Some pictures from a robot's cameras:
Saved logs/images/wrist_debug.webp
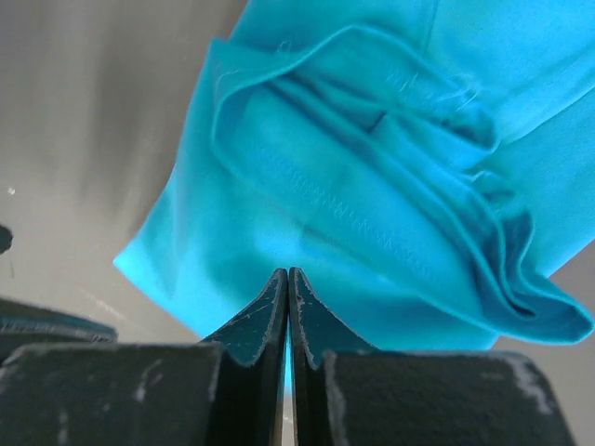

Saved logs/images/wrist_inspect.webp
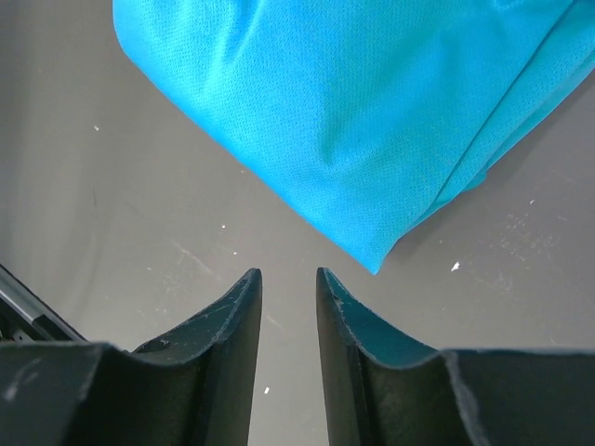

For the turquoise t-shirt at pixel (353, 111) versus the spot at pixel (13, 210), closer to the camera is the turquoise t-shirt at pixel (353, 111).
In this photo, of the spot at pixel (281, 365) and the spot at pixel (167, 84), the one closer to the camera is the spot at pixel (167, 84).
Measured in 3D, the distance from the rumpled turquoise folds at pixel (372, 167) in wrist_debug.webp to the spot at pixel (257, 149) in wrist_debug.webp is two inches.
